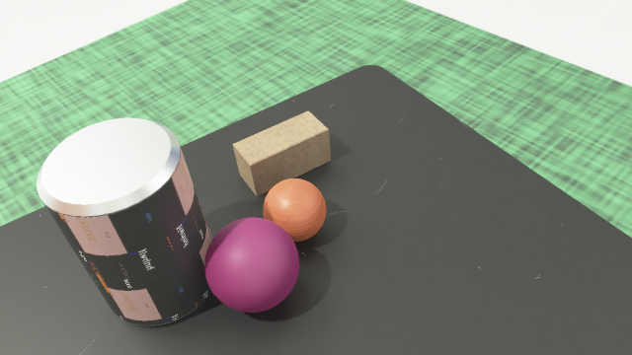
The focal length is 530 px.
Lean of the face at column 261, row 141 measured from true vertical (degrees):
90 degrees
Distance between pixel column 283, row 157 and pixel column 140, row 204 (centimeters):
14.9 cm
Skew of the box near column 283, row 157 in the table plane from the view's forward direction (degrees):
62 degrees
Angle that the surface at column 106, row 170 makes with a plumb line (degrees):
90 degrees
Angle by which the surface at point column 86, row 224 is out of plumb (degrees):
0 degrees
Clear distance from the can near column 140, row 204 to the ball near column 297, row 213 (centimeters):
3.7 cm
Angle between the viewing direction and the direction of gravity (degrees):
45 degrees
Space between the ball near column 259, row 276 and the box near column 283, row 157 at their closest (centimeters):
5.5 cm
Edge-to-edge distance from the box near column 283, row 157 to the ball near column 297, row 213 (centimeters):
2.5 cm
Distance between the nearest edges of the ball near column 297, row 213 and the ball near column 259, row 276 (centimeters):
0.5 cm
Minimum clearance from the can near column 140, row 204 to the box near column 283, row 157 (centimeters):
5.4 cm
